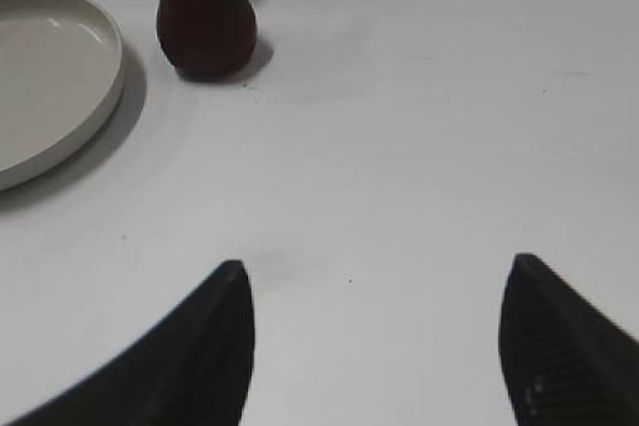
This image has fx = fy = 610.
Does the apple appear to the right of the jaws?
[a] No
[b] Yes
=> [a] No
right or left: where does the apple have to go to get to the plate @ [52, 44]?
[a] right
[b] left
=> [b] left
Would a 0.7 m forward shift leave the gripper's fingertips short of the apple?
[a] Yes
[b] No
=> [b] No
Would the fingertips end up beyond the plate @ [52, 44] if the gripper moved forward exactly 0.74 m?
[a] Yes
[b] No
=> [a] Yes
